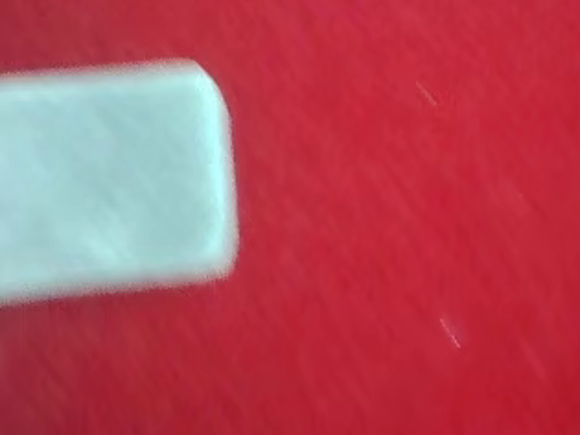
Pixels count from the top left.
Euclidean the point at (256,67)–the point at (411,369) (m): 0.10
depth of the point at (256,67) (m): 0.33
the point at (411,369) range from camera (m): 0.34
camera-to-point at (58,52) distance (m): 0.31
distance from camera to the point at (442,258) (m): 0.34
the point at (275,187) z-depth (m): 0.33
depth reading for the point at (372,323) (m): 0.34
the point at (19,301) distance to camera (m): 0.31
